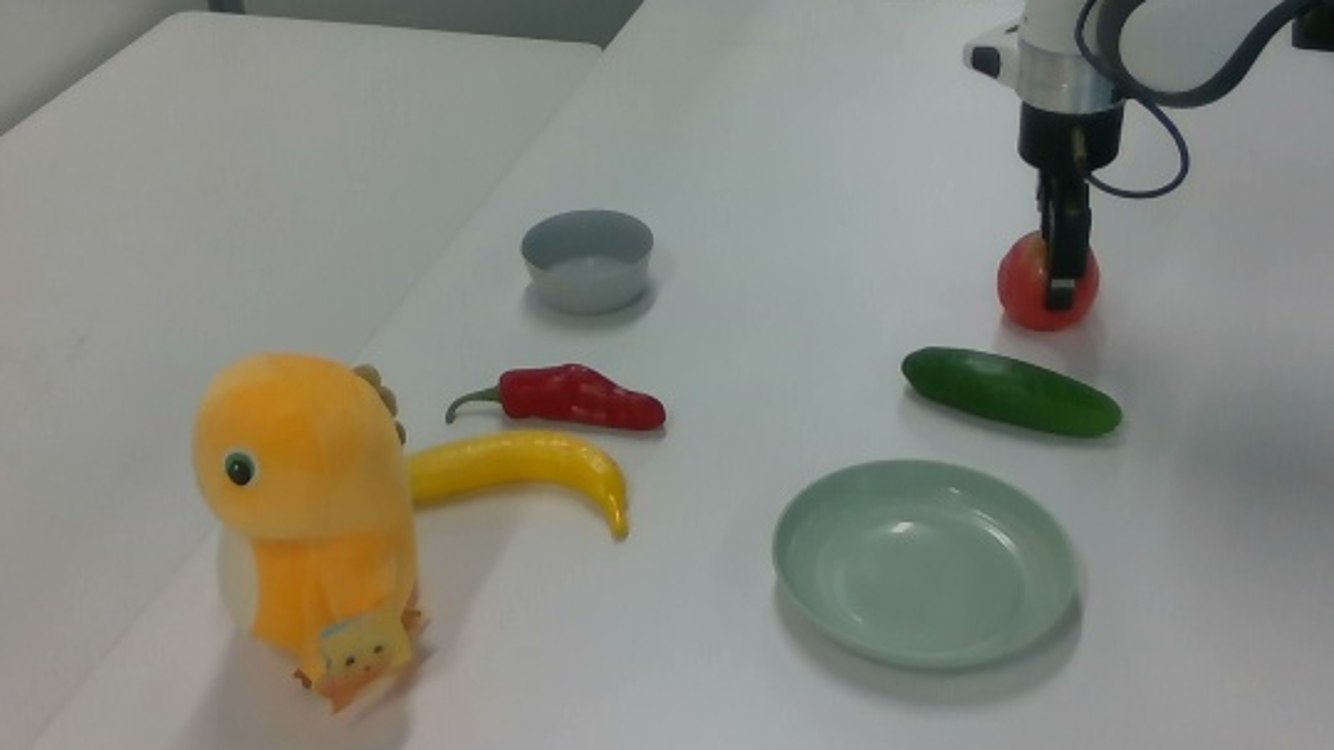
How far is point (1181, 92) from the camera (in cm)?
97.0
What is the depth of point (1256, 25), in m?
0.931
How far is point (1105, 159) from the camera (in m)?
1.140
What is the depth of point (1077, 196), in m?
1.154
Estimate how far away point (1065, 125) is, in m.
1.121
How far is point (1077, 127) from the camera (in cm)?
113.5
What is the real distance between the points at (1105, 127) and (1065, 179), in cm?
4.8
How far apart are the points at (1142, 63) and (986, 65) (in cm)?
20.3
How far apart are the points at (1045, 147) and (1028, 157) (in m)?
0.022
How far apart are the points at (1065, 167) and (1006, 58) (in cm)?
9.4
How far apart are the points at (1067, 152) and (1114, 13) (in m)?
0.172
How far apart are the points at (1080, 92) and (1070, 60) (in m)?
0.027
